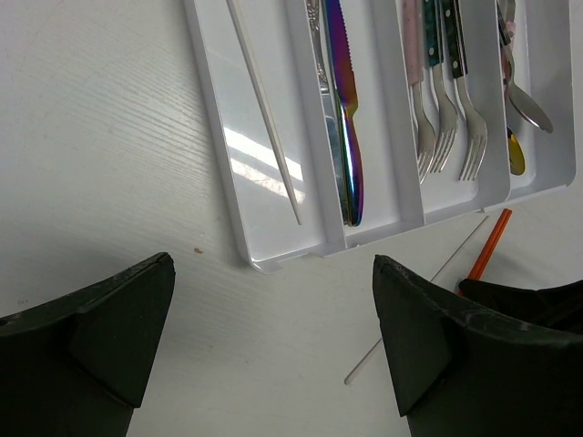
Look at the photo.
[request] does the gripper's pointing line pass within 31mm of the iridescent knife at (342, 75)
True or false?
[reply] false
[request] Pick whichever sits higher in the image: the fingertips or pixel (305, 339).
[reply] the fingertips
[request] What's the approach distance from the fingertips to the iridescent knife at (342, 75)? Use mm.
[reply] roughly 205mm
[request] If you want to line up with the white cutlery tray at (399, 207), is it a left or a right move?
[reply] right
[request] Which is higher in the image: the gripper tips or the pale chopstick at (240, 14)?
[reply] the pale chopstick at (240, 14)
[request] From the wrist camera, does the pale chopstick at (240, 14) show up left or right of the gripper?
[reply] left
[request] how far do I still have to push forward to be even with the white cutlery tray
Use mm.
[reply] roughly 144mm
